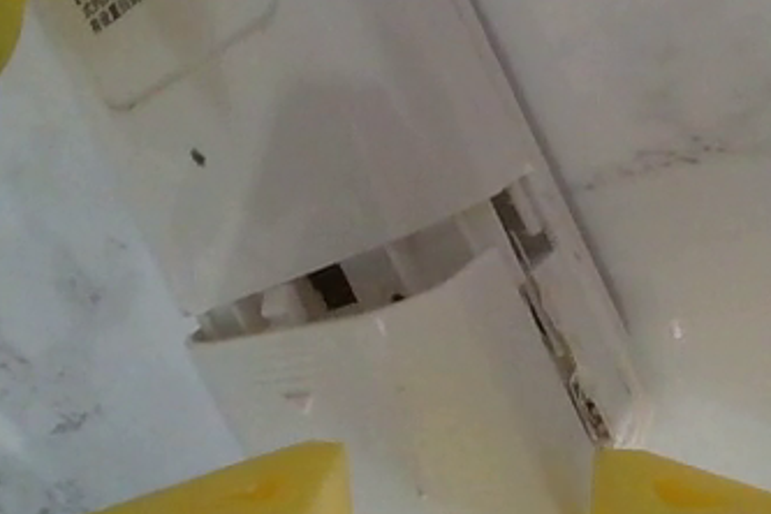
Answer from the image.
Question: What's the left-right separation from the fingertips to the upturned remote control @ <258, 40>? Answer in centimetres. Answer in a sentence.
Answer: With respect to the gripper tips, the lateral displacement of the upturned remote control @ <258, 40> is 2 centimetres left.

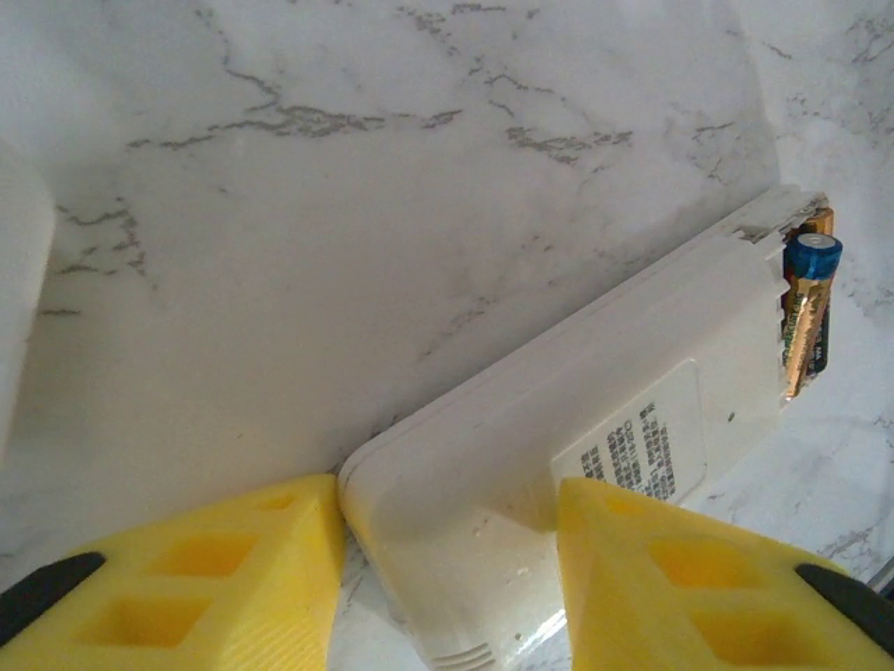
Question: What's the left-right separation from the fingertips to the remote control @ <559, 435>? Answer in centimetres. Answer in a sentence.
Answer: With respect to the gripper tips, the lateral displacement of the remote control @ <559, 435> is 2 centimetres right.

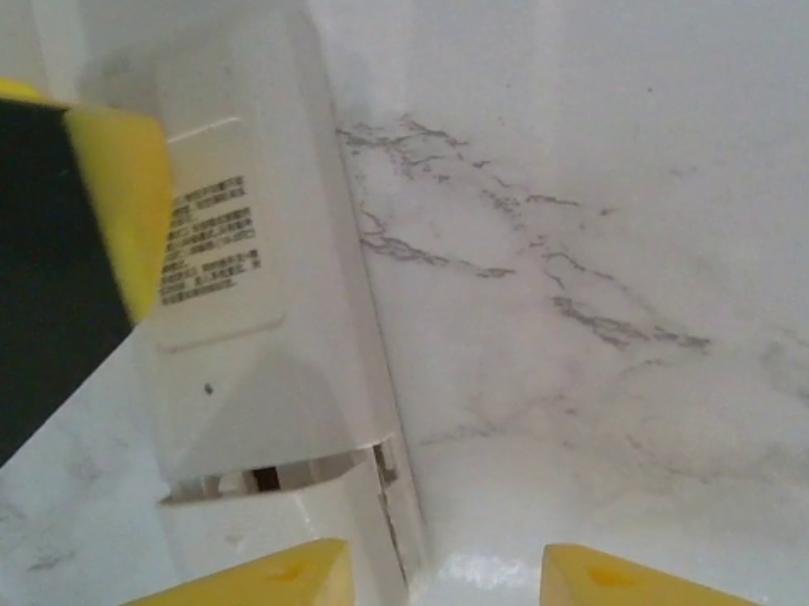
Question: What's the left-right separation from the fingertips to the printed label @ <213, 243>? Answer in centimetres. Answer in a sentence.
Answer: With respect to the gripper tips, the lateral displacement of the printed label @ <213, 243> is 5 centimetres left.

